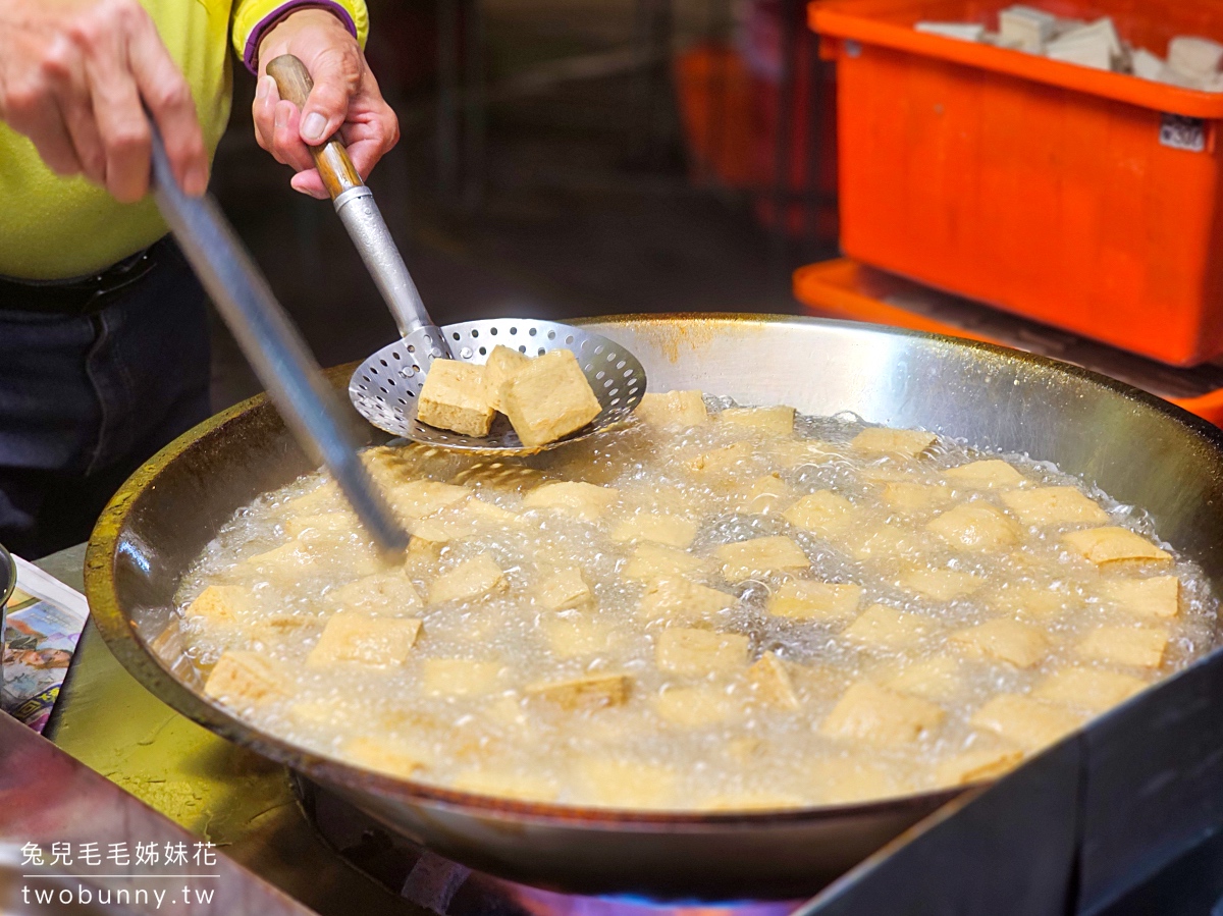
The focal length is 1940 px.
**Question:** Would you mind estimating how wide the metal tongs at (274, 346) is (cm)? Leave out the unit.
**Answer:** 2.8

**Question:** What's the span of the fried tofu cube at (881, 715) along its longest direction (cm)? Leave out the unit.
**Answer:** 5.6

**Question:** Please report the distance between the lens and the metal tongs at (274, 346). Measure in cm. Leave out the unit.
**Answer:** 99.5

